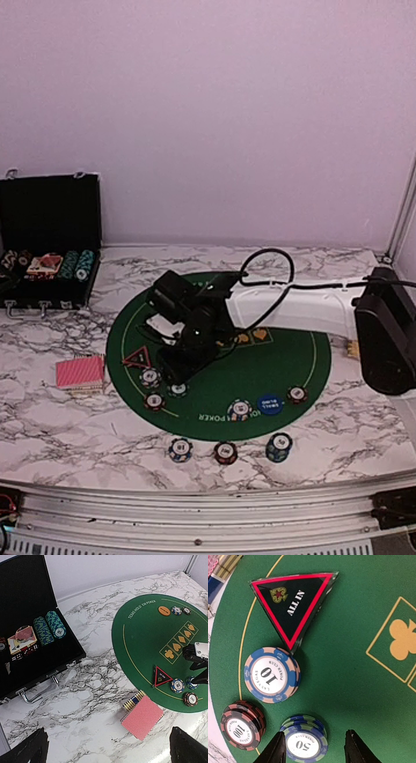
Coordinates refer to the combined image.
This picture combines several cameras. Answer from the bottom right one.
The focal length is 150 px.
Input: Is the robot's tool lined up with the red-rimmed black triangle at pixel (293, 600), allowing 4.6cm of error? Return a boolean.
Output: false
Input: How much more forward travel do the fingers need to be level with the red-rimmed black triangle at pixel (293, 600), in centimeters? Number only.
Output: 4.6
